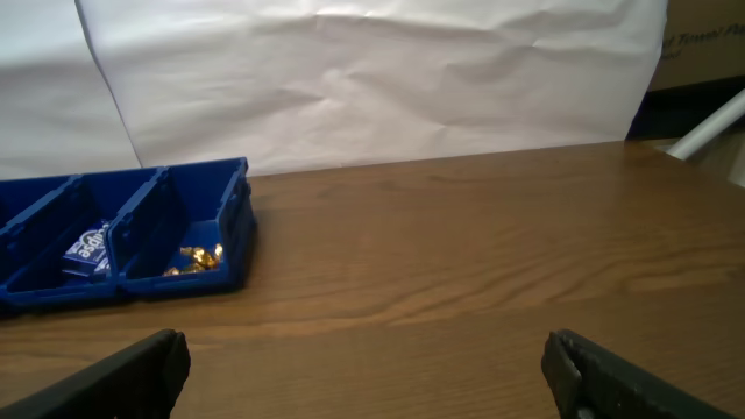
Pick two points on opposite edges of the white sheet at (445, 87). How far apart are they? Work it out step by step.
Physical size ~ 78.0 cm
Endpoints: (112, 87), (646, 87)
Size in pixels = 646 - 112 = 534 px
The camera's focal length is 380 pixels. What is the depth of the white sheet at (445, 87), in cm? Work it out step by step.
Depth = focal length * physical size / size in pixels = 380 * 78.0 / 534 = 55.5 cm
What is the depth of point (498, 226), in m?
0.450
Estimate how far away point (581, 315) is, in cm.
32.1
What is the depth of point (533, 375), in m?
0.275
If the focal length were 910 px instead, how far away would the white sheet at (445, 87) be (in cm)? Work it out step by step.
Depth = focal length * physical size / size in pixels = 910 * 78.0 / 534 = 132.9 cm
